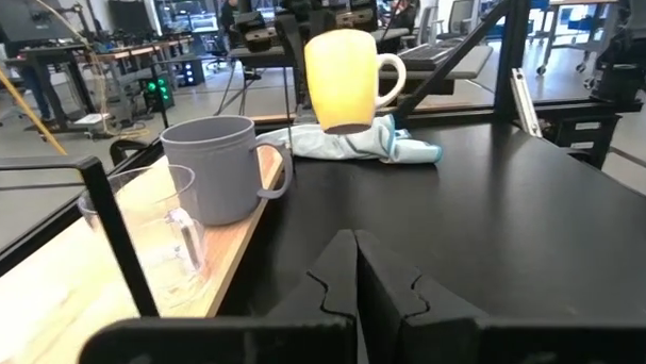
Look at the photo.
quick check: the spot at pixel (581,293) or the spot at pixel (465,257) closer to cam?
the spot at pixel (581,293)

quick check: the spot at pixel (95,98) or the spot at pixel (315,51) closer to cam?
the spot at pixel (315,51)

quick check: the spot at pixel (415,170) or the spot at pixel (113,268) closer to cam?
the spot at pixel (113,268)

